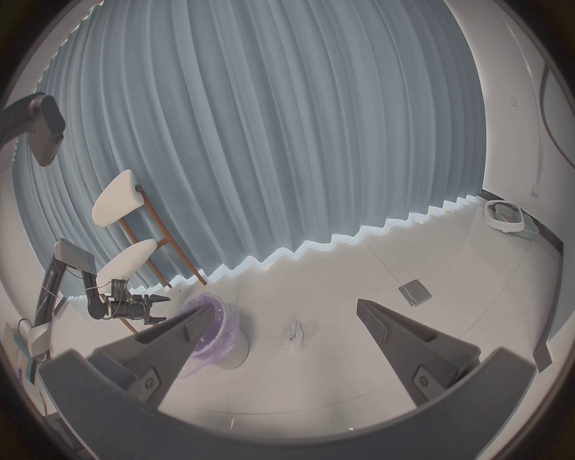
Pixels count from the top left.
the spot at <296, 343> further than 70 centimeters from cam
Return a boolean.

false

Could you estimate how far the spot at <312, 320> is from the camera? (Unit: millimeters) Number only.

587

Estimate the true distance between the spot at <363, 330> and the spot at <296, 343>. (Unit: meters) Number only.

0.259

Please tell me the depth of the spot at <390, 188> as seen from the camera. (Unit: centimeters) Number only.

83.4

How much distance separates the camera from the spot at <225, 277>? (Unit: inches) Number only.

37.6

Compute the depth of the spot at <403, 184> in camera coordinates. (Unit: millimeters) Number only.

829

